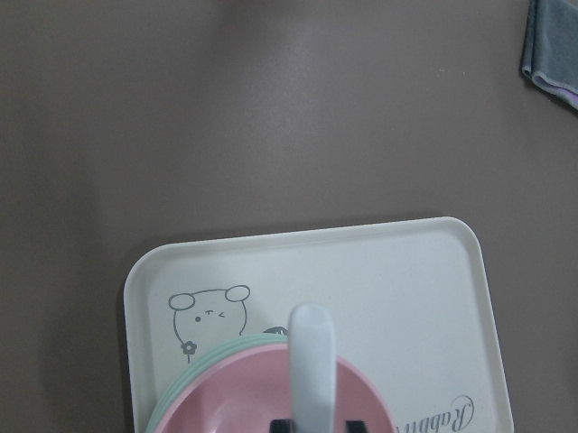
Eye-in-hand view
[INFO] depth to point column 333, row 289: 14 inches
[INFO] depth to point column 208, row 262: 12 inches
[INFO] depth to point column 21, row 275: 11 inches
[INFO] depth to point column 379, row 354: 14 inches
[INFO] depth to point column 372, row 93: 15 inches
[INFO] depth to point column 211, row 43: 14 inches
